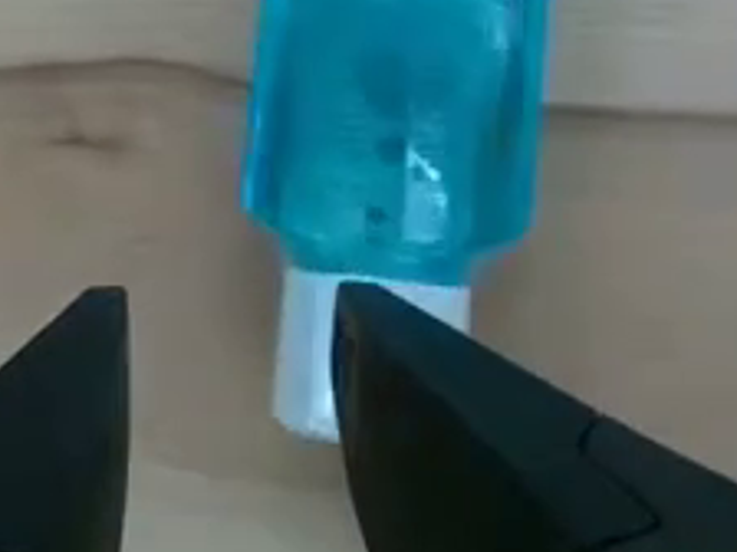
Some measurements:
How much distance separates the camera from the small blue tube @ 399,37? 125 millimeters
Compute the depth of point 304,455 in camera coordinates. 152 millimeters
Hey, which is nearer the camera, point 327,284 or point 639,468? point 639,468
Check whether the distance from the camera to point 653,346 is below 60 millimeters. no
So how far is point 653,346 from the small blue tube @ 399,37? 53 millimeters
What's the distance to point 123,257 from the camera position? 152 millimeters
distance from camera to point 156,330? 152 millimeters
